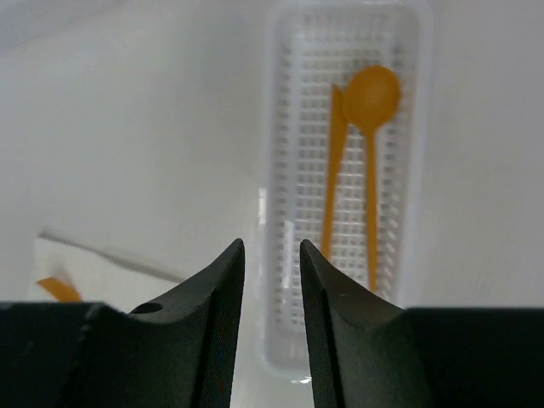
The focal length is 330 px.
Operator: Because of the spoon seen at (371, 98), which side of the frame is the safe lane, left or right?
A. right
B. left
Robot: B. left
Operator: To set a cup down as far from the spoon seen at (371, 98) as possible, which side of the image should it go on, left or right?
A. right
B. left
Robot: B. left
